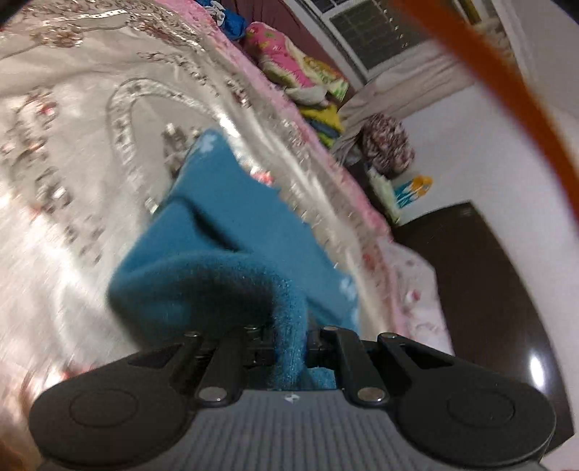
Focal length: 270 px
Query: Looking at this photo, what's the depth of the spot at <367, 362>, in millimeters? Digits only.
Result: 76
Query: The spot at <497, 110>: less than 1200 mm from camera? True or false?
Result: False.
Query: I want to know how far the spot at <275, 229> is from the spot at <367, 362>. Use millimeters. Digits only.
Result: 324
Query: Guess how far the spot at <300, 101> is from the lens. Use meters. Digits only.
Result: 1.45
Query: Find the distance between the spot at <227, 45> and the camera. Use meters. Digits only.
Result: 0.78
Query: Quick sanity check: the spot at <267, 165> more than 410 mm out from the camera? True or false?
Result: True.
